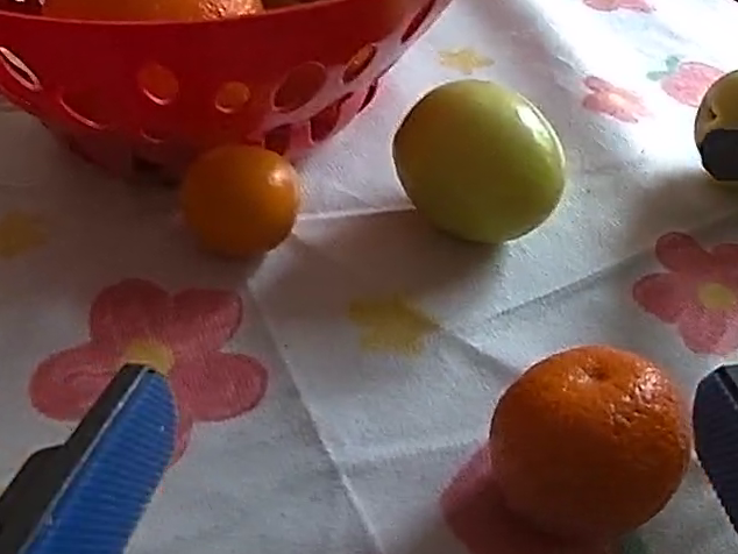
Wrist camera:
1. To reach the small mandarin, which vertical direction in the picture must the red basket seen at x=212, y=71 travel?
down
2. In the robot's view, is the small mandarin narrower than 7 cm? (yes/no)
yes
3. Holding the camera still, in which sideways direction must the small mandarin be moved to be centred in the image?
right
